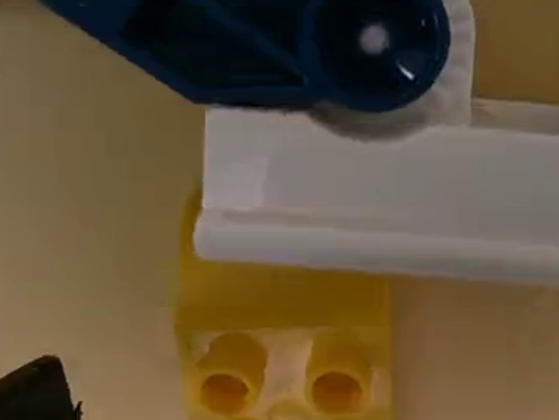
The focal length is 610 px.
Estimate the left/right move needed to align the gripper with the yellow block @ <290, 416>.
left by 0.5 in
